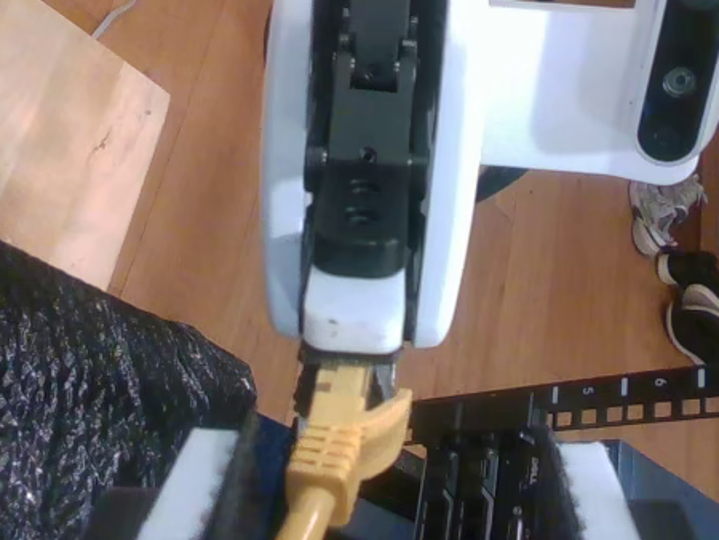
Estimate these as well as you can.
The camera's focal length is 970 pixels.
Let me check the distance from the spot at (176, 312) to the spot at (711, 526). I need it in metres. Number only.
1.29
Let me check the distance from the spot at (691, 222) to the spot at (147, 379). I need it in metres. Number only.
3.12
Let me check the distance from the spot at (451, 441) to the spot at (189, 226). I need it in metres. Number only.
1.28
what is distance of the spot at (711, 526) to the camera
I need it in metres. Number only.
0.60
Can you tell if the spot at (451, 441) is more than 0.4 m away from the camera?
yes
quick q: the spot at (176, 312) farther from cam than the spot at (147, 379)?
yes
